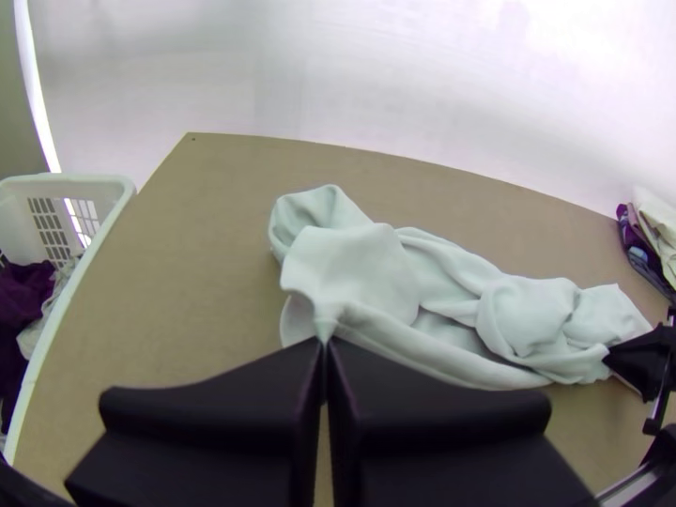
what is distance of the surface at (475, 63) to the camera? 17.0 inches
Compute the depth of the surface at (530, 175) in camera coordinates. 22.6 inches
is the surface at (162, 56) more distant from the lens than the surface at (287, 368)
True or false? true
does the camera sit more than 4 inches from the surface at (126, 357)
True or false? true
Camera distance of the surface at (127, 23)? 13.9 inches
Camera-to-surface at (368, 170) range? 18.7 inches
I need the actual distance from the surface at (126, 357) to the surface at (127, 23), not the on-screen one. 20.7 inches
